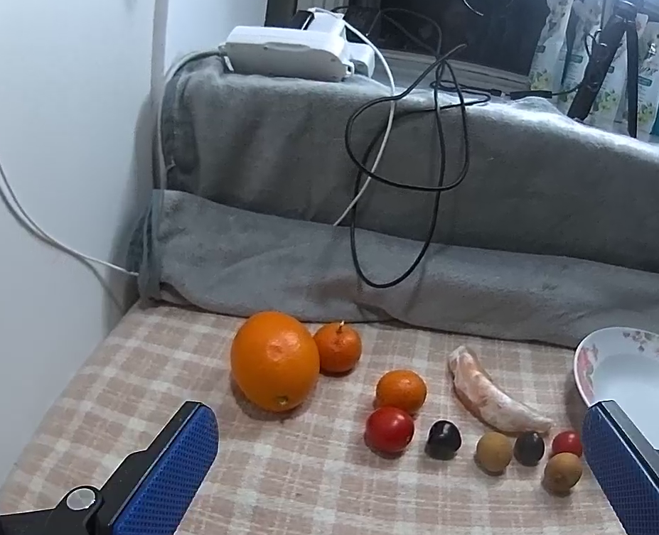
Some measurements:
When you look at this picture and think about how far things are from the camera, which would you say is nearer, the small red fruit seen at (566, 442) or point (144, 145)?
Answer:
The small red fruit seen at (566, 442) is closer.
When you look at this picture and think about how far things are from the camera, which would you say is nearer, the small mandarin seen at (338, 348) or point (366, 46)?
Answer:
The small mandarin seen at (338, 348) is closer.
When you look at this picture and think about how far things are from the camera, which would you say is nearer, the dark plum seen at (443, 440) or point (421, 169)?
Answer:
The dark plum seen at (443, 440) is closer.
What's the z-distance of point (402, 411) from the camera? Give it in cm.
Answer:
The camera is 28.4 cm from point (402, 411).
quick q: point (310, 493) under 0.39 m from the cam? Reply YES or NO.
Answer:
YES
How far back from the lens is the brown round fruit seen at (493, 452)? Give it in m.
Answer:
The depth is 0.258 m.
